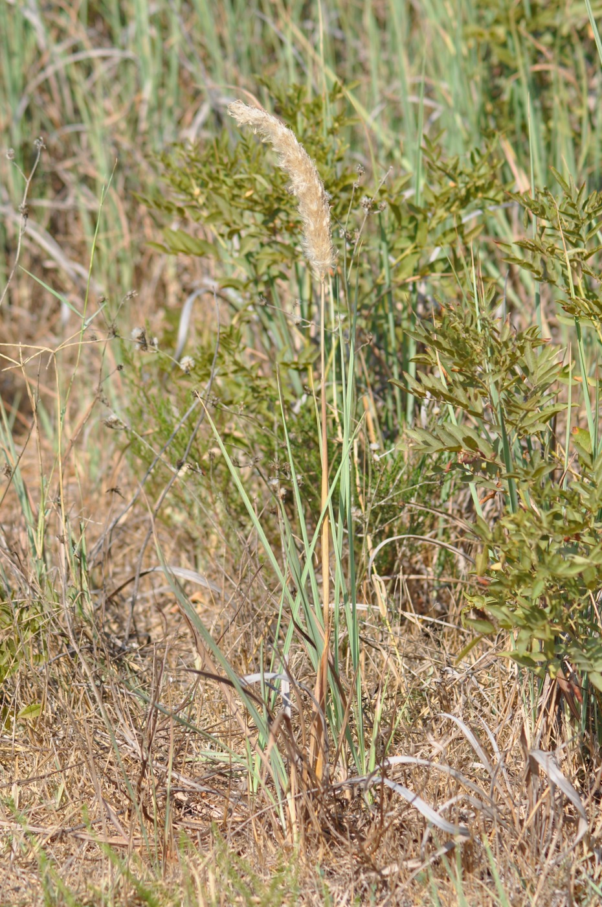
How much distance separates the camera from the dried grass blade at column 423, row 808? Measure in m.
1.085 m
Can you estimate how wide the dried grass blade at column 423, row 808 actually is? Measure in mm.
10 mm
